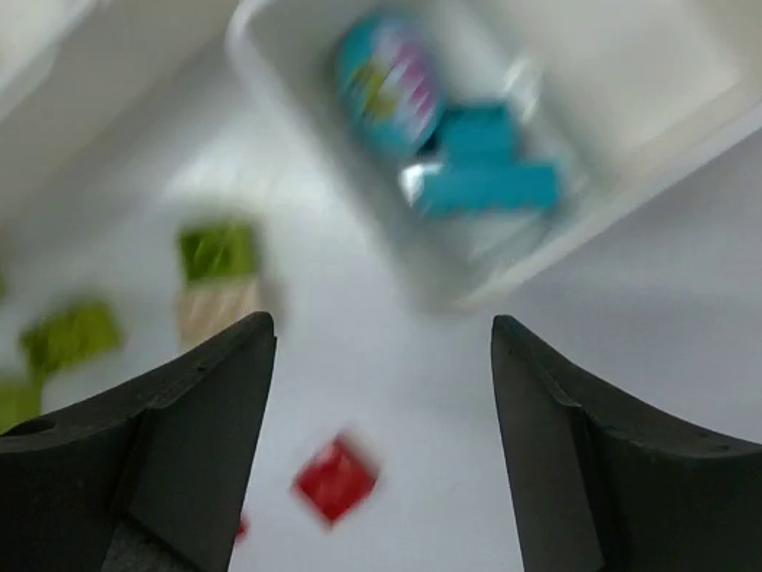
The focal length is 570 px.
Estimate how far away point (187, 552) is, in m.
0.091
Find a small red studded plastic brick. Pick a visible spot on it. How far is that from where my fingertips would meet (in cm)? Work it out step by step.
Where the fingertips would meet: pixel (380, 328), depth ≈ 14.9 cm
Small red studded plastic brick: pixel (339, 477), depth ≈ 29.3 cm
Forward = object depth − fingertip depth = 29.3 − 14.9 = 14.4 cm
Right of the fingertips ≈ -2.7 cm
Down from the fingertips ≈ 9.6 cm
Straight-line distance = √(forward² + right² + down²) = √(14.4² + (-2.7)² + 9.6²) = 17.5 cm
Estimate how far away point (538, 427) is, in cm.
9.8
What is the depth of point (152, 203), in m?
0.312
